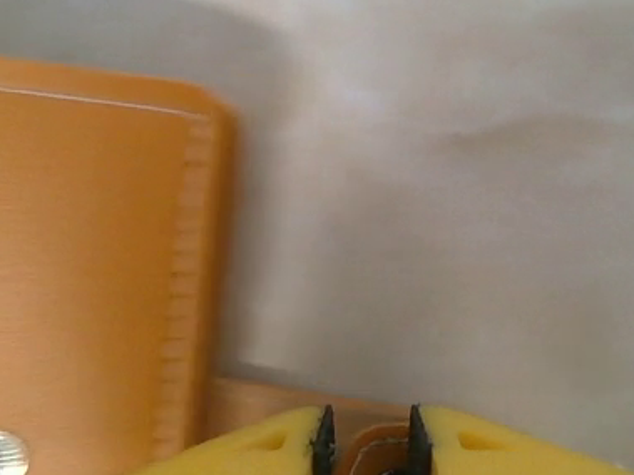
1. Compute the depth of the spot at pixel (4, 114) in camera coordinates. No need to be exact.
8 cm.
2. Who's farther from the camera here, the spot at pixel (437, 472) or the spot at pixel (298, 360)?
The spot at pixel (298, 360).
3. How long would a straight line from the spot at pixel (4, 114) to the spot at pixel (437, 472) be? No need to be exact.
6 cm.
4. Between the spot at pixel (293, 20) and the spot at pixel (119, 173), what's the distance? No need to be exact.
3 cm.
